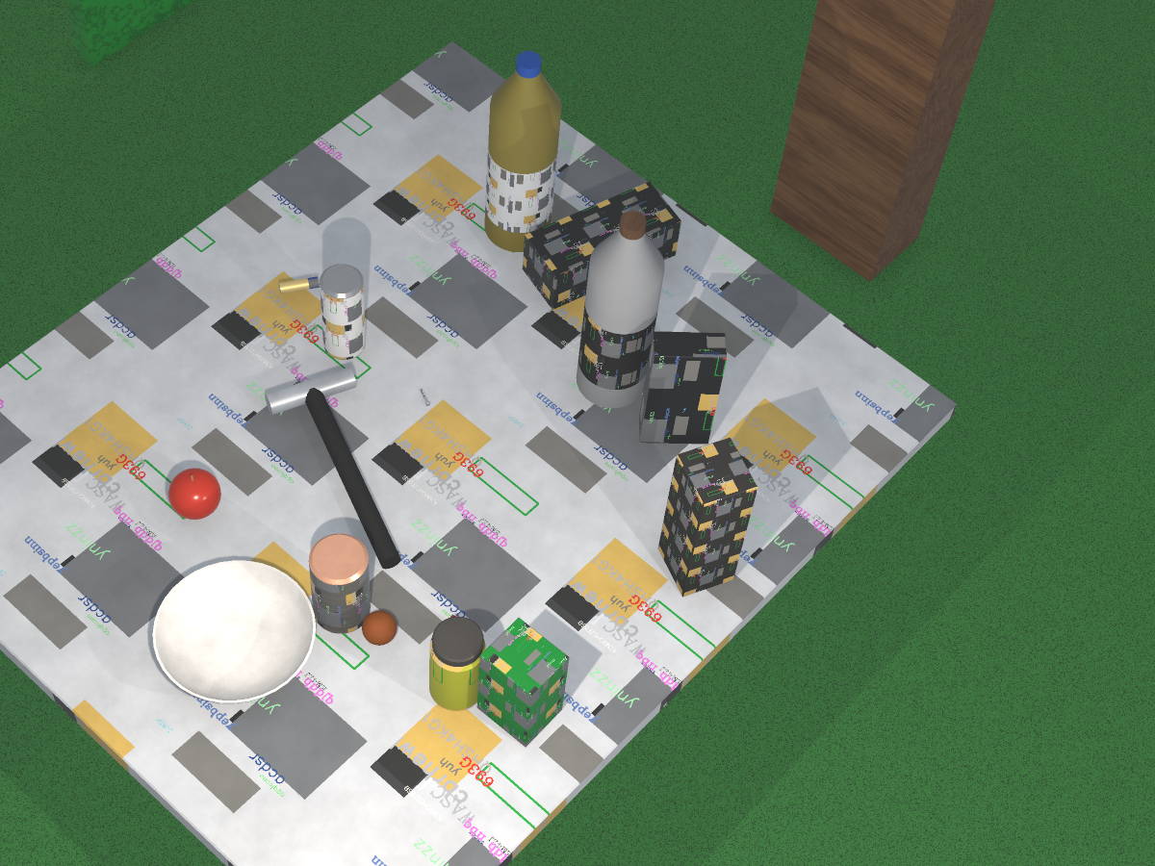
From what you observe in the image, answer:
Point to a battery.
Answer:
(298,285)

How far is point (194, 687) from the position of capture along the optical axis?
2.235 metres

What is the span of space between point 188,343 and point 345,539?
43.1cm

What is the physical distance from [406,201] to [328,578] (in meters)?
0.663

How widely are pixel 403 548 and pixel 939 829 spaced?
4.128 feet

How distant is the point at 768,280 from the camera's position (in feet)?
8.670

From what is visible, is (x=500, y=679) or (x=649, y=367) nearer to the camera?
(x=500, y=679)

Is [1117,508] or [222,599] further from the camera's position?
[1117,508]

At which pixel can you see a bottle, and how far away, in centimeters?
(522, 155), 248.3 centimeters

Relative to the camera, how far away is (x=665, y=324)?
2.590 metres

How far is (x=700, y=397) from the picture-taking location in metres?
2.406

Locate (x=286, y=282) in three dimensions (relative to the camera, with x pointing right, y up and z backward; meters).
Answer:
(-0.372, 0.193, -2.569)

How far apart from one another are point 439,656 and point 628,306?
47.2 centimetres

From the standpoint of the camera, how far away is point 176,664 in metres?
2.251

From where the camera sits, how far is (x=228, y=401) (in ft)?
8.128

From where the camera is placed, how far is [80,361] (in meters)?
2.496

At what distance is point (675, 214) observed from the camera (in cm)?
260.0

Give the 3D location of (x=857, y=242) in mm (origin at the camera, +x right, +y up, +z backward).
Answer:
(528, 359, -3792)

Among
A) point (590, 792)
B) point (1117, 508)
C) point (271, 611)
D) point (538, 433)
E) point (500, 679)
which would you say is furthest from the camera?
point (1117, 508)
